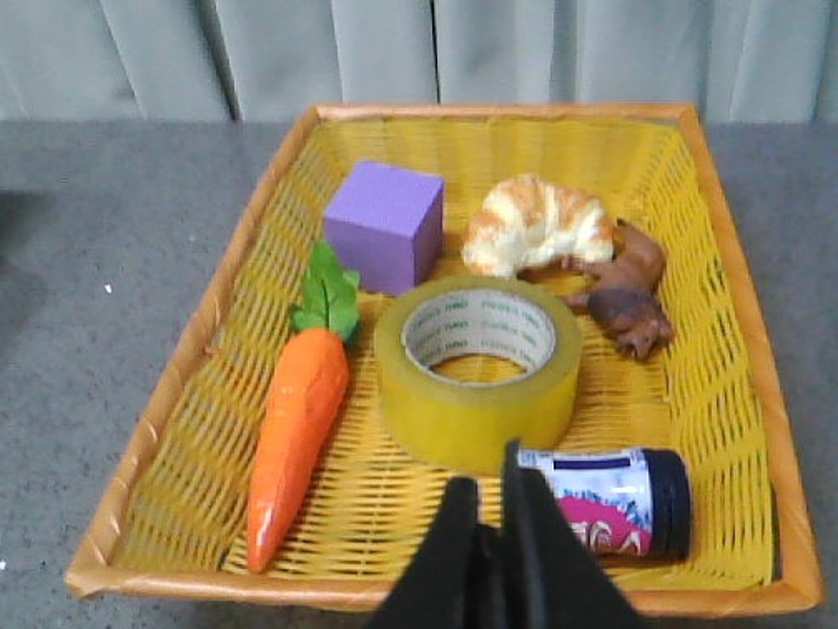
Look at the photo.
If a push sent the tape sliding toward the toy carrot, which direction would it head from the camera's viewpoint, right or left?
Left
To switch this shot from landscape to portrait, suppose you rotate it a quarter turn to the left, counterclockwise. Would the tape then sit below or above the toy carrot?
Above
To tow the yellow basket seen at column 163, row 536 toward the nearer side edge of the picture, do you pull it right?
No
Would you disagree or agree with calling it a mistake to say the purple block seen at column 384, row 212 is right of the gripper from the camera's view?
Agree
